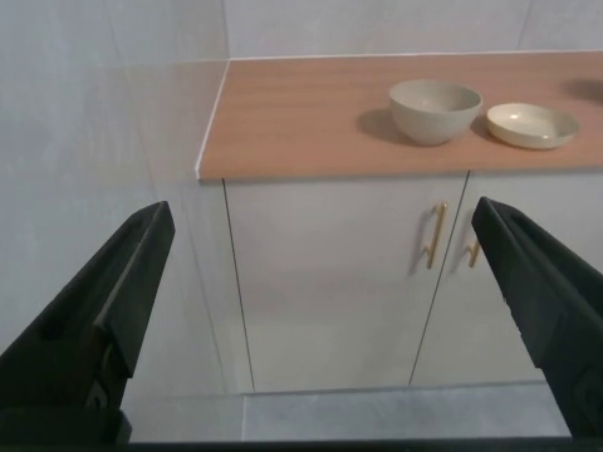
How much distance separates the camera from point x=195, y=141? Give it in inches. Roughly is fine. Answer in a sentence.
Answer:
The range from the camera to point x=195, y=141 is 23 inches.
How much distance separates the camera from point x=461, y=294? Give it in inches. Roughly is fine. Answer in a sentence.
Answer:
The range from the camera to point x=461, y=294 is 32 inches.
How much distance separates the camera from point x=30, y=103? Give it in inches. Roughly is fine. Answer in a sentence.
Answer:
The range from the camera to point x=30, y=103 is 9 inches.
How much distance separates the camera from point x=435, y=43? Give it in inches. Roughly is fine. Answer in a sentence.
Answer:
The range from the camera to point x=435, y=43 is 41 inches.
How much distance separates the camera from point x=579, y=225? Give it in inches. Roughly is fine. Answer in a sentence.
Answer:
The range from the camera to point x=579, y=225 is 29 inches.
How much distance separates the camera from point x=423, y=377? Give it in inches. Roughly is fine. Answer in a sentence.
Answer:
The range from the camera to point x=423, y=377 is 40 inches.
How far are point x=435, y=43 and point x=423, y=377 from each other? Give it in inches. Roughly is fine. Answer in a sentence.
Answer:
The direct distance between point x=435, y=43 and point x=423, y=377 works out to 33 inches.
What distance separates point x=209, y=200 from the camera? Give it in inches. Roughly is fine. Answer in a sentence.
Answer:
Measured from the camera, point x=209, y=200 is 25 inches away.
